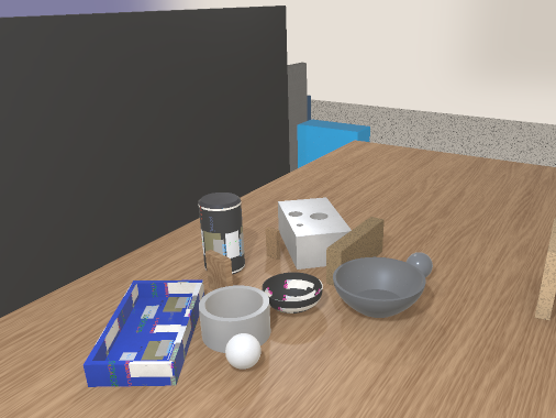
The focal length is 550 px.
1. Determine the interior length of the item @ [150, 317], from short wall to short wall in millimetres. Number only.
185
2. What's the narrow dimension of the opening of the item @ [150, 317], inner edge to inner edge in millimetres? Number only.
87
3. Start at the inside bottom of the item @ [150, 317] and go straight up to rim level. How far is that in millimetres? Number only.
24
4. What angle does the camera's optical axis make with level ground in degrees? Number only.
21
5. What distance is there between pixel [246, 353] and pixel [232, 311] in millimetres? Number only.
131
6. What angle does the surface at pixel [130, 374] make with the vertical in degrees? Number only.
0
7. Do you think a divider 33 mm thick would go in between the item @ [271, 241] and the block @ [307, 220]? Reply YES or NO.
NO
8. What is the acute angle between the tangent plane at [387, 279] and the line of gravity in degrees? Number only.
40
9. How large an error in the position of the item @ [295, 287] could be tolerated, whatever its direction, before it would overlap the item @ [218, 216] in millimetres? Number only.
95
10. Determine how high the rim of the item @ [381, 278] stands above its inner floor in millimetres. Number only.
40
